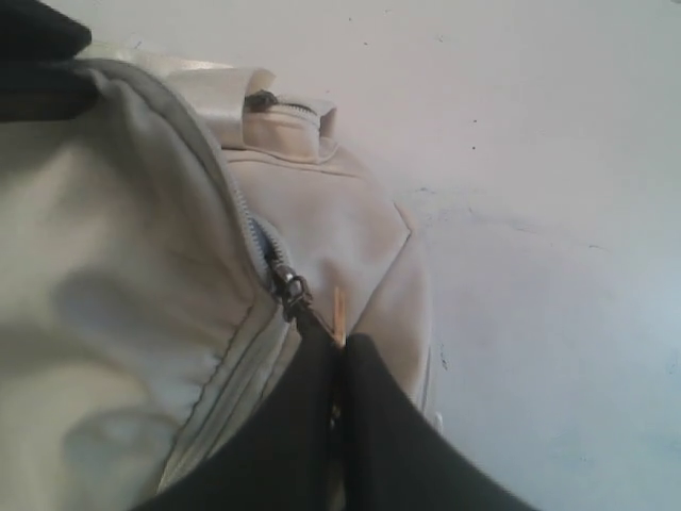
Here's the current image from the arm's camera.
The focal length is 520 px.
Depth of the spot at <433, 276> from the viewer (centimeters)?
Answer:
35.7 centimeters
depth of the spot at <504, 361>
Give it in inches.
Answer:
13.5 inches
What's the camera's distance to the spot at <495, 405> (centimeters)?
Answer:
33.3 centimeters
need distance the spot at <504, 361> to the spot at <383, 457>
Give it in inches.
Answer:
11.6 inches
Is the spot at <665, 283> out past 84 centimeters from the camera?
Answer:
No
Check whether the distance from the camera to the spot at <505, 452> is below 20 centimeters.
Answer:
No
